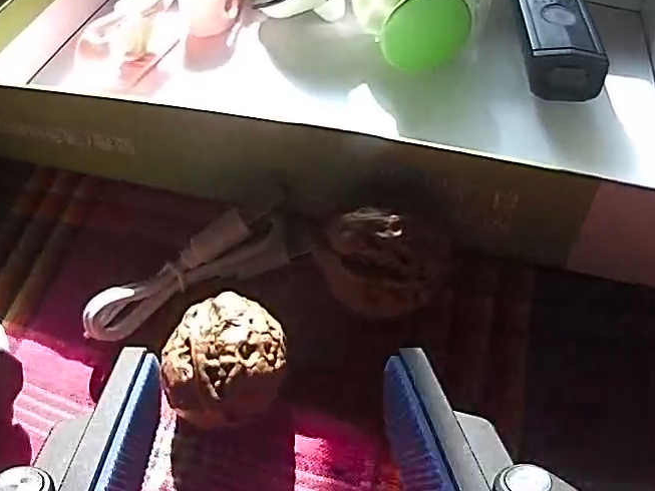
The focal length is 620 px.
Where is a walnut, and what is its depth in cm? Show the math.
Pixel: (223, 362)
Edge pixels: (193, 425), (254, 303)
Size in the image = sqrt((254 - 193)^2 + (425 - 303)^2) = 136 px
Real size: about 2.9 cm
Depth = focal length * real size / size in the image = 620 * 2.9 / 136 = 13.2 cm
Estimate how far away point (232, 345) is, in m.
0.124
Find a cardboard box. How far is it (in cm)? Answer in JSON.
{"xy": [619, 185], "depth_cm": 12.1}
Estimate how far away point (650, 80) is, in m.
0.191
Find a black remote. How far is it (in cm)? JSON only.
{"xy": [563, 54], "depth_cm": 17.4}
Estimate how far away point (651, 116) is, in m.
0.179
